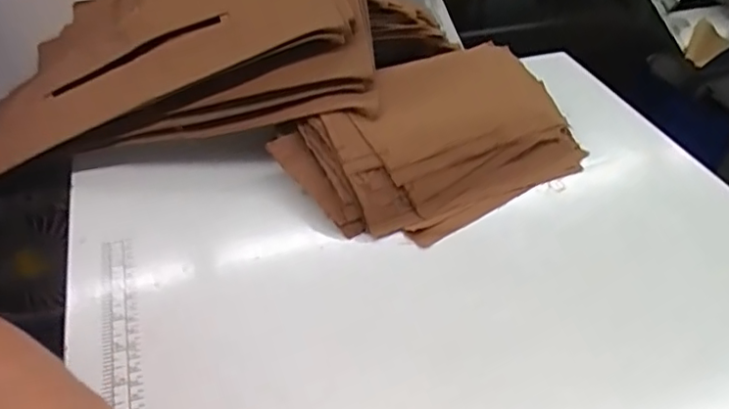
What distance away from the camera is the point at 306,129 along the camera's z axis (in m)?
0.49

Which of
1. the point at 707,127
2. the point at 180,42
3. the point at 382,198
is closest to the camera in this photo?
the point at 382,198

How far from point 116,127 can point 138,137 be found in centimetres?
1.9

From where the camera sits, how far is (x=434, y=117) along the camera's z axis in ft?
1.65

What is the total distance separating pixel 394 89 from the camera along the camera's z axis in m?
0.51

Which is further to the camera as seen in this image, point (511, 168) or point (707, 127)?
point (707, 127)

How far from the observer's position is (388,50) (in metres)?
0.56

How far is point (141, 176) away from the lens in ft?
1.65

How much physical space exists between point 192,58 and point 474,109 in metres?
0.25

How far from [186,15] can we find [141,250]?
0.21m

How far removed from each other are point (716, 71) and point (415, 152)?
99.9 centimetres

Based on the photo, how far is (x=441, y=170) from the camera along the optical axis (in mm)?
483

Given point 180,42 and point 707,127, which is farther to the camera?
point 707,127

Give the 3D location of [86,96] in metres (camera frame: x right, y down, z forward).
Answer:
(-0.240, -0.094, 0.516)

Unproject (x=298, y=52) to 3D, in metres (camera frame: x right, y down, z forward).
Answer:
(-0.055, -0.127, 0.499)

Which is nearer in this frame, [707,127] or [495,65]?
[495,65]

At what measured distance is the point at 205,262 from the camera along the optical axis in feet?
1.68

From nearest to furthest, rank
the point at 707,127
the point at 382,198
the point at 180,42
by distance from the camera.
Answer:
the point at 382,198 → the point at 180,42 → the point at 707,127

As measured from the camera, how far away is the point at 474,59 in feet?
1.81

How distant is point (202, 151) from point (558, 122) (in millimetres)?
317

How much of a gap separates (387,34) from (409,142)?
0.474 ft

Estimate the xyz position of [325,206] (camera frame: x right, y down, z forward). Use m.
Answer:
(-0.030, 0.002, 0.465)

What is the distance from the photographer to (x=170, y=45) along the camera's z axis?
51.6 centimetres
